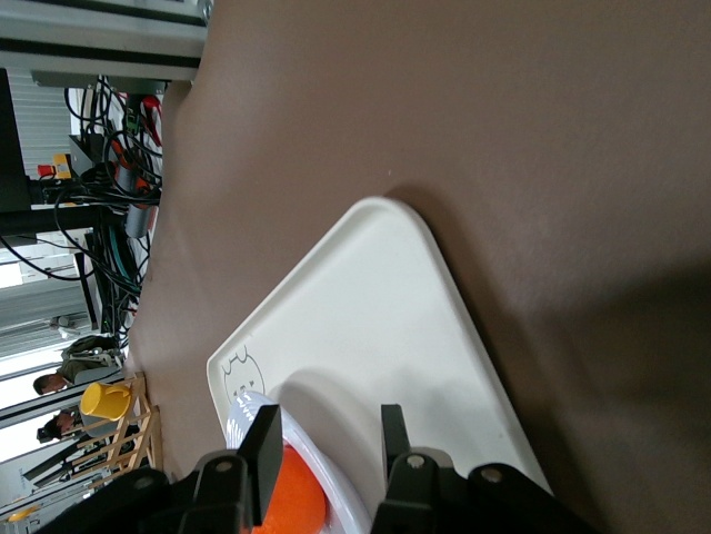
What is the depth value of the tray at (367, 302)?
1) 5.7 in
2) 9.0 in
2
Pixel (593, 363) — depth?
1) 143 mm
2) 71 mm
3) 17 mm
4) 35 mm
1
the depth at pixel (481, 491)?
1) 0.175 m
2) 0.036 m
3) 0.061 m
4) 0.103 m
4
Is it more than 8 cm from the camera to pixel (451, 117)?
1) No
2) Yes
2
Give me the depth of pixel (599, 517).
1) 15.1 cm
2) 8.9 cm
1
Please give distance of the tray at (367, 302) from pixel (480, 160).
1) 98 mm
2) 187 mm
1
